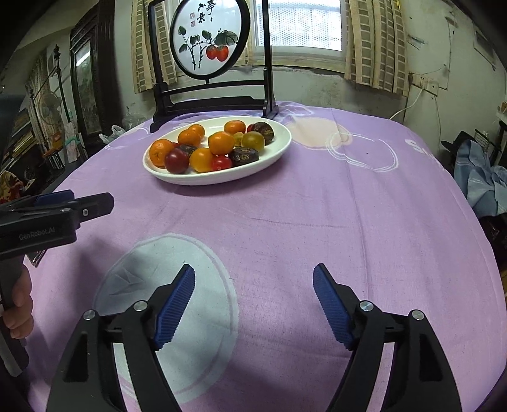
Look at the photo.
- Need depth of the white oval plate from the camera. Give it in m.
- 0.308 m
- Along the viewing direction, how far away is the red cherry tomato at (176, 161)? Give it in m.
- 0.252 m
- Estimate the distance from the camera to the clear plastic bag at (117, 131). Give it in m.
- 0.961 m
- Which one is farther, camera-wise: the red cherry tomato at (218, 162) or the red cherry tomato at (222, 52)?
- the red cherry tomato at (222, 52)
